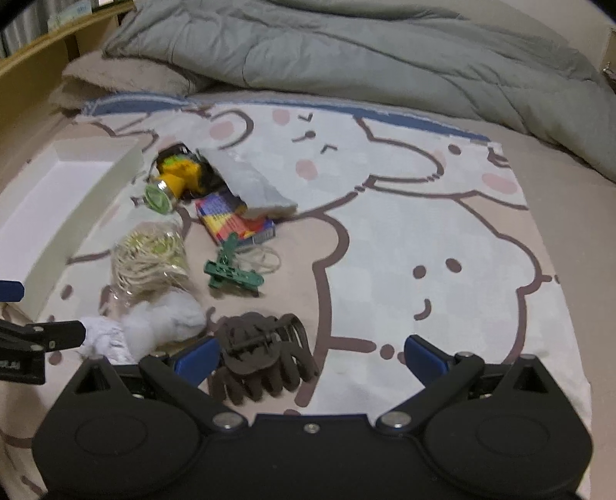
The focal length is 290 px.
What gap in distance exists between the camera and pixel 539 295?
258mm

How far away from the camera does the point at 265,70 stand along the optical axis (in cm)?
53.0

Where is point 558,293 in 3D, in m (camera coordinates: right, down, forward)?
(0.297, 0.031, 0.255)

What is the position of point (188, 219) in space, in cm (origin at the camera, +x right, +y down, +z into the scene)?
(-15.0, -5.9, 31.7)

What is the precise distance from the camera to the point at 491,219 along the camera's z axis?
1.094 feet

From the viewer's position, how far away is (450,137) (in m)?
0.43

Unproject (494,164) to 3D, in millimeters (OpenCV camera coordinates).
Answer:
(307, -177, 397)

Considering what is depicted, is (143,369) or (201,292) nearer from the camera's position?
(143,369)

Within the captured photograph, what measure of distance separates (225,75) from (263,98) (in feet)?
0.40

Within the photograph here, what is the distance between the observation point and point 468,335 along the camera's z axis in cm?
23.9

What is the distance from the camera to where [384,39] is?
0.50m

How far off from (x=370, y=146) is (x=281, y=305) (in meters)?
0.29

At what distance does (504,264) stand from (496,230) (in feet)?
0.19

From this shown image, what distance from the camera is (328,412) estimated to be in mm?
201

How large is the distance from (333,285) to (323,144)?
0.800ft

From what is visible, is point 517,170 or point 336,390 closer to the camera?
point 336,390

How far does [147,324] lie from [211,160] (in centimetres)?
20.9

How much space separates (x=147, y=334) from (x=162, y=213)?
7.72 inches

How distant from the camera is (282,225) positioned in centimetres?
31.4

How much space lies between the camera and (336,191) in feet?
1.16

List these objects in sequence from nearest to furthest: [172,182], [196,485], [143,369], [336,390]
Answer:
1. [196,485]
2. [143,369]
3. [336,390]
4. [172,182]

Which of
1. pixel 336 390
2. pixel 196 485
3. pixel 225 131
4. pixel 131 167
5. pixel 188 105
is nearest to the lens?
pixel 196 485

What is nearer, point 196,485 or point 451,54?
point 196,485
